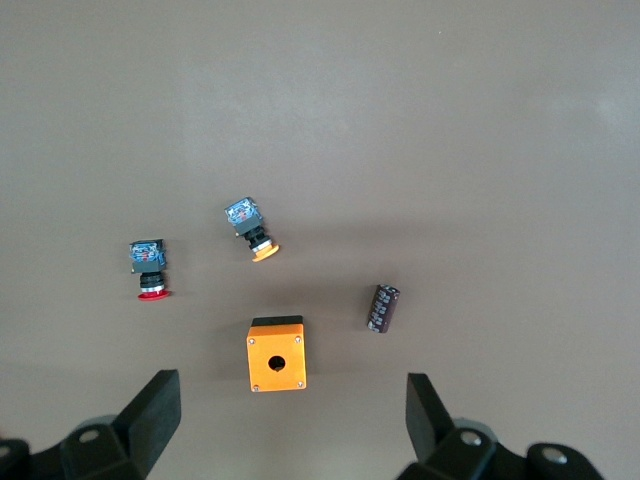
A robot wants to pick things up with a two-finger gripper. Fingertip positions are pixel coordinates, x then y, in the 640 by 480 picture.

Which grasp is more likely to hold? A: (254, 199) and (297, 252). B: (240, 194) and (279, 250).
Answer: B

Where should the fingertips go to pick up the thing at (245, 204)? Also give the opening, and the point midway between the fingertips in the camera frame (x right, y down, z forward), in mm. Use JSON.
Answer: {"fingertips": [[233, 237], [271, 218]], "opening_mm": 58, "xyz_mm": [-93, -18, 514]}

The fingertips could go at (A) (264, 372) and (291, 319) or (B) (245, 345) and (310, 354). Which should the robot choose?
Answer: B

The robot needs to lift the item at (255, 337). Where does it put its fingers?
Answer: [[245, 354], [311, 350]]

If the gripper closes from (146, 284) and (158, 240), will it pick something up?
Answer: No

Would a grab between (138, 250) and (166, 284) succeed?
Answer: No

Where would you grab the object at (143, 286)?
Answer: [[127, 262], [176, 263]]

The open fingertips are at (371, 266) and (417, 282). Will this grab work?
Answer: No

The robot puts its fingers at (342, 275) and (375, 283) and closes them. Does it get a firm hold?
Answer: No

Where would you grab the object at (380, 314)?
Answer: [[365, 302], [397, 310]]

